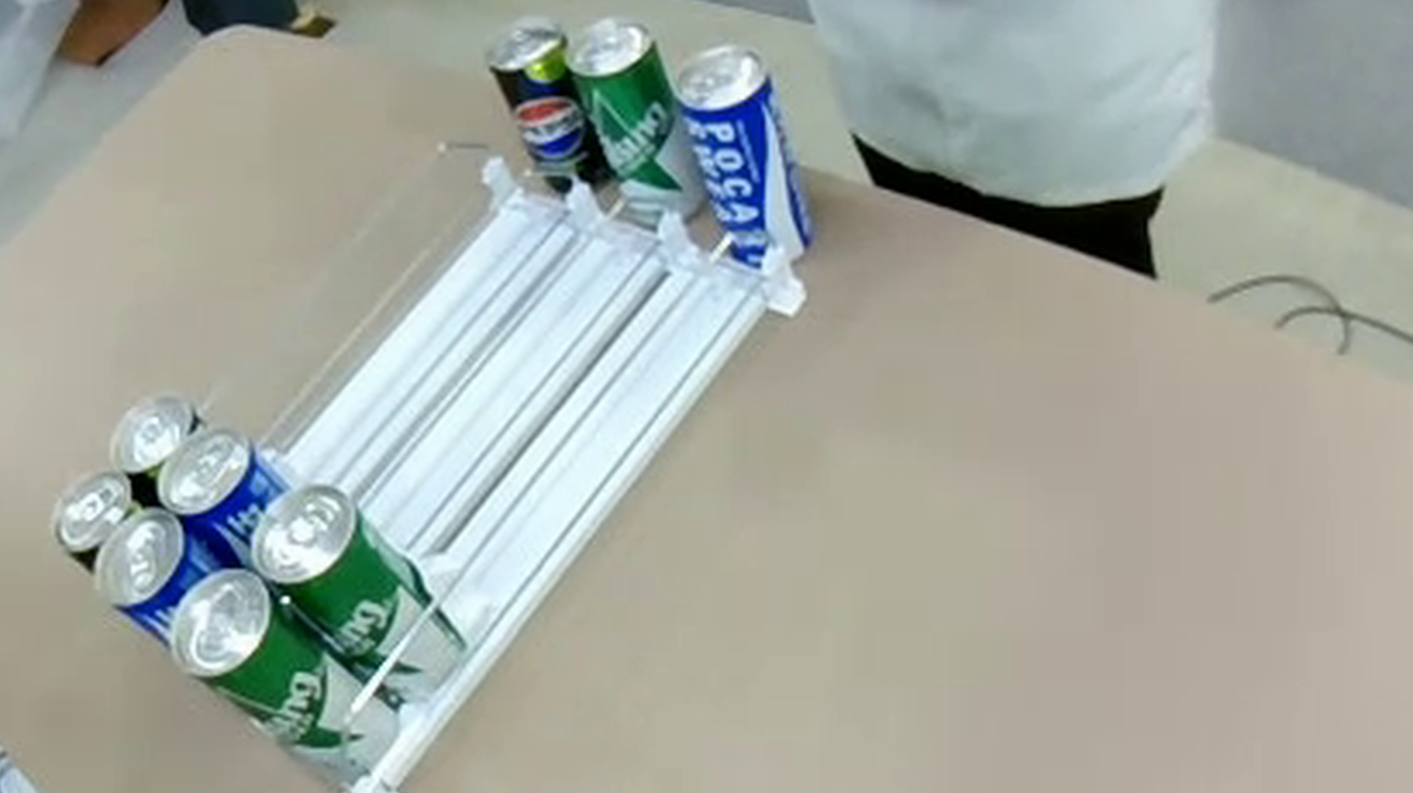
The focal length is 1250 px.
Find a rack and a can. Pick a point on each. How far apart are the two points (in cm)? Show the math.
Rack: at (518, 387), depth: about 74.0 cm
Can: at (725, 87), depth: about 63.6 cm
Gap in the image plane: about 18.8 cm
Depth gap = 74.0 - 63.6 = 10.4 cm
Total distance = sqrt(gap in the image plane^2 + depth gap^2) = sqrt(18.8^2 + 10.4^2) = 21.5 cm
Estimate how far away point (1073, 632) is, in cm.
54.8
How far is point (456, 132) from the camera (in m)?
0.908
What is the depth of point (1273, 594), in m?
0.520
